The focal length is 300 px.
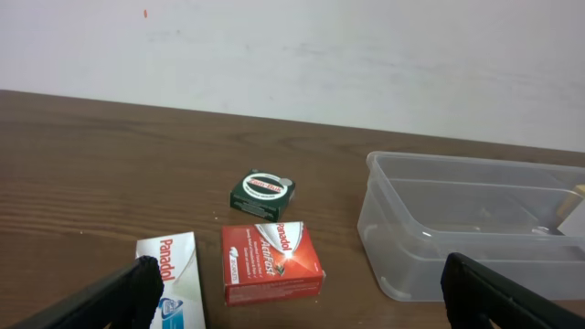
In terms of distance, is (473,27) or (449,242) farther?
(473,27)

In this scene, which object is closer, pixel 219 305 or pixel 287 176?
pixel 219 305

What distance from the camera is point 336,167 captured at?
0.488 m

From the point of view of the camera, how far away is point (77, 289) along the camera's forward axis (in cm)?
25.1

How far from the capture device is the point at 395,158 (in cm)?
32.9

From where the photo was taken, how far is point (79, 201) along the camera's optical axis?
1.112ft

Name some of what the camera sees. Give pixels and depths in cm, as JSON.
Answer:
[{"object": "white box", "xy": [174, 273], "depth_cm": 24.6}]

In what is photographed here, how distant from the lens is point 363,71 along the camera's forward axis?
576 mm

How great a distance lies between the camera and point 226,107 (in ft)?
1.968

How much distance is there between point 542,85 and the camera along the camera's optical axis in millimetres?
611

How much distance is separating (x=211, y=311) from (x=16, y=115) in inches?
19.58

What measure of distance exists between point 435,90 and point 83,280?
2.098ft

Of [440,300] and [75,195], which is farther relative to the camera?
[75,195]

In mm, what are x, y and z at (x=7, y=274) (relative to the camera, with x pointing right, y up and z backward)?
(-247, -94, -254)

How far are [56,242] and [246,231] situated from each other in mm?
186

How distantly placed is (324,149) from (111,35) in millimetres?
427

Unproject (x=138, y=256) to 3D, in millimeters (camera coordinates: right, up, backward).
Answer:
(-138, -80, -259)

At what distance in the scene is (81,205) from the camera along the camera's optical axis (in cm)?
33.5
